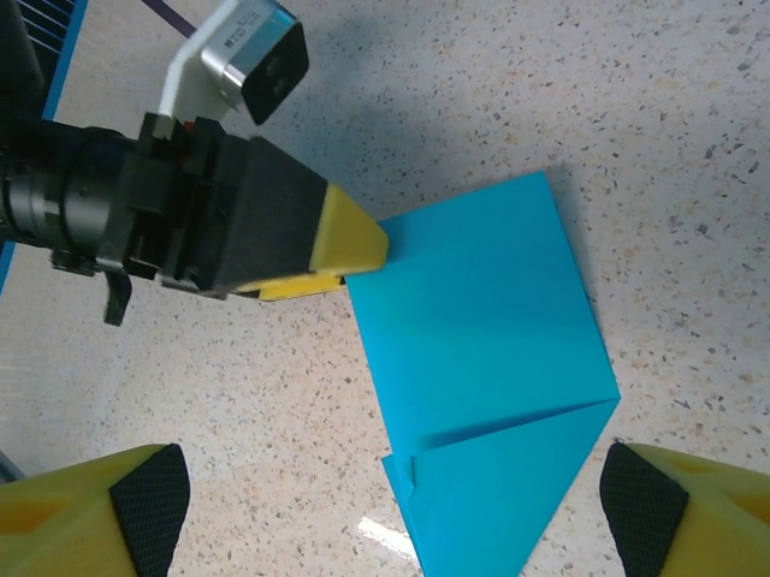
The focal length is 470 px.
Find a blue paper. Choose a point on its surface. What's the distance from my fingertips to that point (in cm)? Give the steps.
Where the fingertips would meet: pixel (393, 468), depth ≈ 9.3 cm
Blue paper: pixel (498, 396), depth ≈ 20.9 cm
Ahead = object depth - fingertip depth = 20.9 - 9.3 = 11.6 cm
Right of the fingertips ≈ 4.8 cm
Down from the fingertips ≈ 1.1 cm
Distance = √(ahead² + right² + down²) = √(11.6² + 4.8² + 1.1²) = 12.6 cm
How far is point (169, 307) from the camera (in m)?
0.374
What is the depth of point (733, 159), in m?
0.182
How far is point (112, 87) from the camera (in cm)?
51.6
